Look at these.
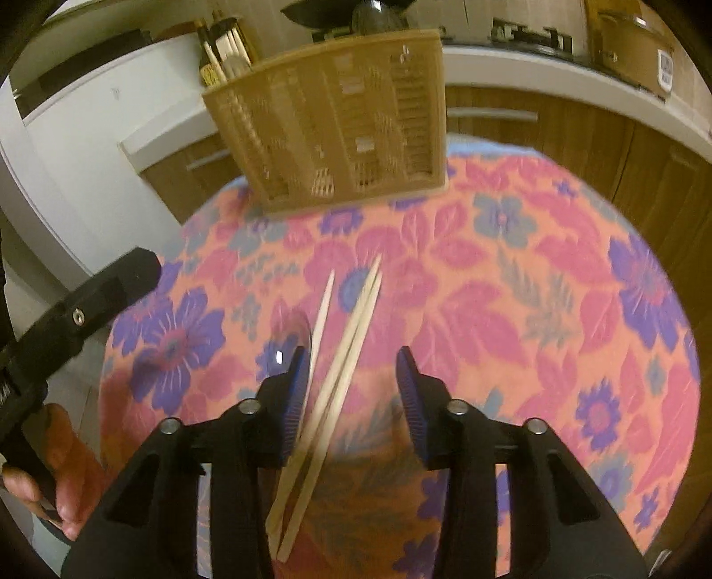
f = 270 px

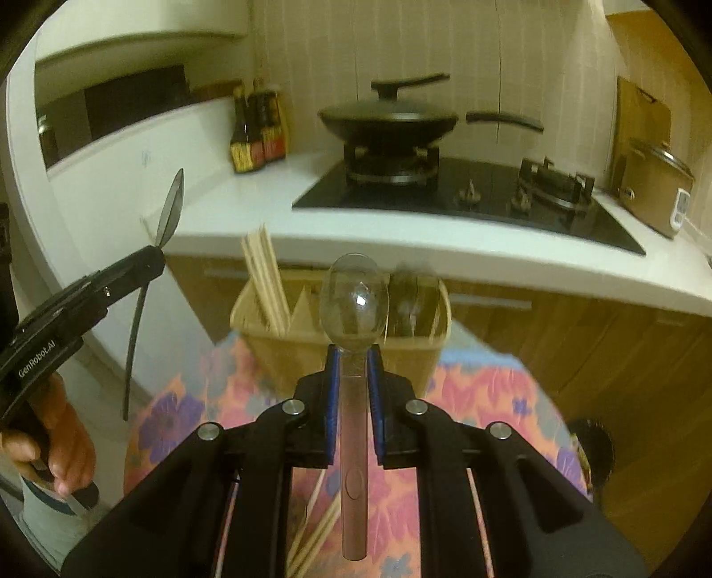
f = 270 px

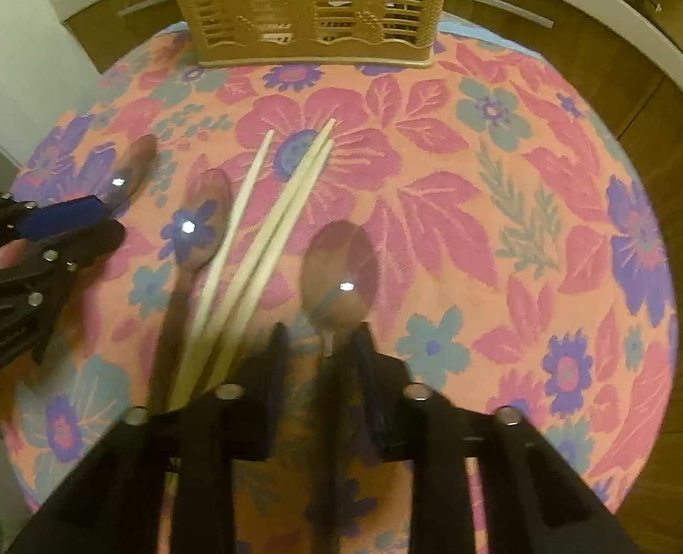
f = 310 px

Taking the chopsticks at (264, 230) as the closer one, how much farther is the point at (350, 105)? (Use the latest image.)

Roughly 2.6 cm farther from the camera.

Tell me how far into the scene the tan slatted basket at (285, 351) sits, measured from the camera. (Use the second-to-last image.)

Roughly 23.3 cm from the viewpoint.

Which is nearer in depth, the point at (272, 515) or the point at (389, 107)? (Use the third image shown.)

The closer one is the point at (272, 515).

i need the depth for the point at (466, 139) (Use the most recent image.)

It's roughly 16.0 cm from the lens.

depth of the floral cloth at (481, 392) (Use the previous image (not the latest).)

It's 30.0 cm away.

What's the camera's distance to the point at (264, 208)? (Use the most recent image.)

It's about 14.7 cm away.

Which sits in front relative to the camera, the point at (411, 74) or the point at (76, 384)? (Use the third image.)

That's the point at (76, 384).

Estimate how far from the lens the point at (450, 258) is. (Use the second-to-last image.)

Estimated at 35.5 cm.

